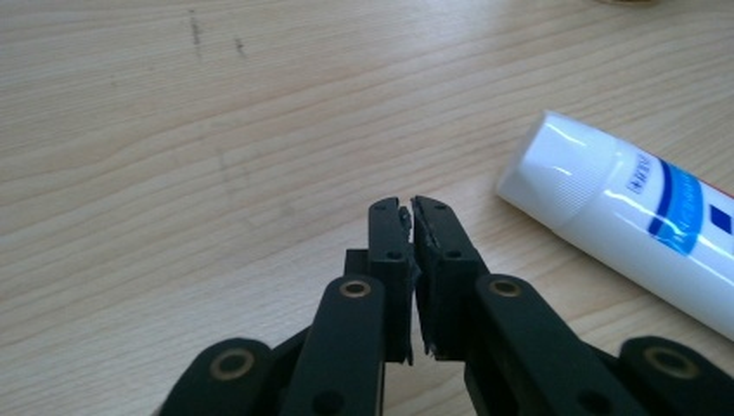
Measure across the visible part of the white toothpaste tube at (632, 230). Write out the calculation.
True size ~ 3.8 cm
Opposite edges: (611, 266), (672, 165)
Size in the image = sqrt((672 - 611)**2 + (266 - 165)**2) = 118 px
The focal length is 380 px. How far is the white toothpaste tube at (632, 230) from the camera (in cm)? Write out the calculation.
Distance from the camera = focal length * true size / size in the image = 380 * 3.8 / 118 = 12.2 cm
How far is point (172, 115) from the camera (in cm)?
17.3
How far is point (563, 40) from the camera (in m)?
0.201
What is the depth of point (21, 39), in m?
0.194
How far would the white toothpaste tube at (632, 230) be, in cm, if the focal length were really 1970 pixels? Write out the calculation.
Distance from the camera = focal length * true size / size in the image = 1970 * 3.8 / 118 = 63.4 cm
